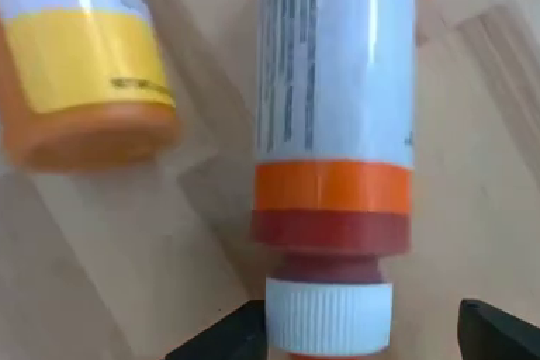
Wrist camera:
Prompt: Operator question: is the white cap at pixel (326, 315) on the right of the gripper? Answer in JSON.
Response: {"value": false}

